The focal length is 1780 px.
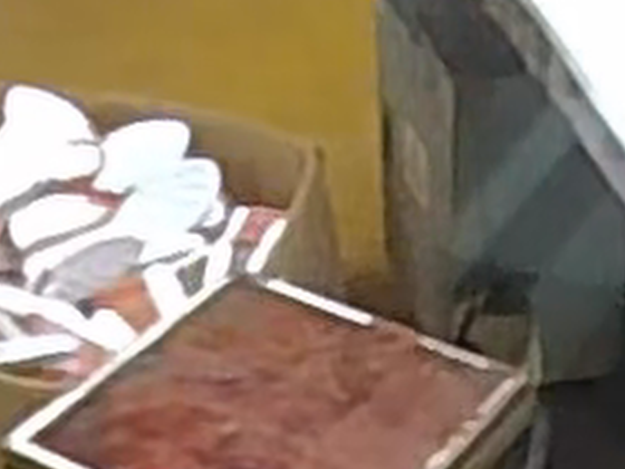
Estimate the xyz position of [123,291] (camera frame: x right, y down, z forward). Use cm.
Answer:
(-19.4, 5.9, 188.9)

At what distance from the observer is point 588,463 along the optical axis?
198.8 centimetres

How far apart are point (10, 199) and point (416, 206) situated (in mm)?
436

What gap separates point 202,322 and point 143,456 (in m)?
0.181

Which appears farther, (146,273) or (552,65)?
(146,273)

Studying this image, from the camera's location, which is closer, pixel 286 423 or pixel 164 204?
pixel 286 423

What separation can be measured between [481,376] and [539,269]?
0.466 m

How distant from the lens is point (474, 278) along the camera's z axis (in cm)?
184.5

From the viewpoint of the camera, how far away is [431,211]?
1.900 metres

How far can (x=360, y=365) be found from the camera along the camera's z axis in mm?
1454

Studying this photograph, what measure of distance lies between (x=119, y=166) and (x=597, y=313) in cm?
54.9

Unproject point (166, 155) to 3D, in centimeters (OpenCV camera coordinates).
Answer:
(-16.0, -8.8, 199.7)

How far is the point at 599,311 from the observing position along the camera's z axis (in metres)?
1.954

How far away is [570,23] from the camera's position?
1417 millimetres

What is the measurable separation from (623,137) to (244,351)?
15.48 inches

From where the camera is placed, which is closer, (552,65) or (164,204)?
(552,65)

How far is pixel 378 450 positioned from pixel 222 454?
0.390 feet

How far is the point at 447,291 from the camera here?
188.4cm

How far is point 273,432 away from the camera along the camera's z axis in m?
1.388

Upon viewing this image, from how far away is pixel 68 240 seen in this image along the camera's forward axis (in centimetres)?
192.3

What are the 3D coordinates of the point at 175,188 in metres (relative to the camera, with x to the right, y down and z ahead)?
(-0.148, -0.050, 1.970)
